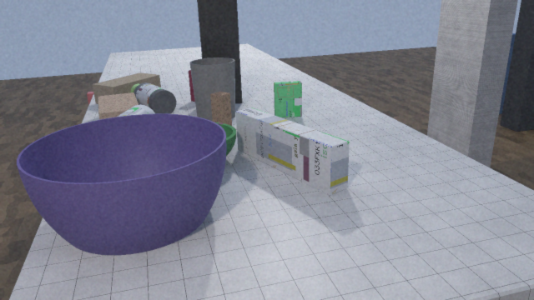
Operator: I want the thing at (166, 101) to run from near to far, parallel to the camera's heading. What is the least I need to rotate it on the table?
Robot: About 36 degrees.
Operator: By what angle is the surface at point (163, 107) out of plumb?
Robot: About 0 degrees.
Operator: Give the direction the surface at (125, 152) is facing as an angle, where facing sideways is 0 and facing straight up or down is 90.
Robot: About 17 degrees.
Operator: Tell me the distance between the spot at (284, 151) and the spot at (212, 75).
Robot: About 248 millimeters.
